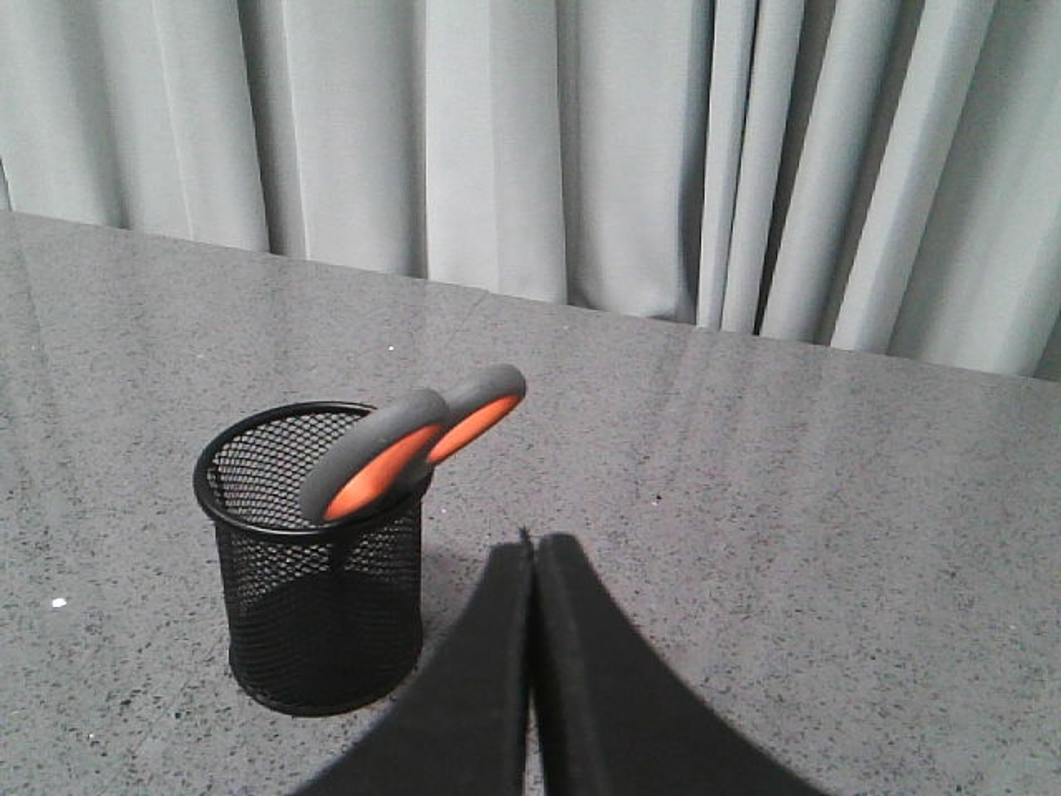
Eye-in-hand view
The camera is 283 millimetres above the table.
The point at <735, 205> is 102 millimetres above the table.
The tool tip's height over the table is 199 millimetres.
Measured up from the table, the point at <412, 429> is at 155 millimetres.
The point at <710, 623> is 0 millimetres above the table.
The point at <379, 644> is 30 millimetres above the table.
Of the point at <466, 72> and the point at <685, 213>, the point at <466, 72> is higher.
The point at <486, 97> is 164 millimetres above the table.
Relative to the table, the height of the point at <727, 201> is 105 millimetres.
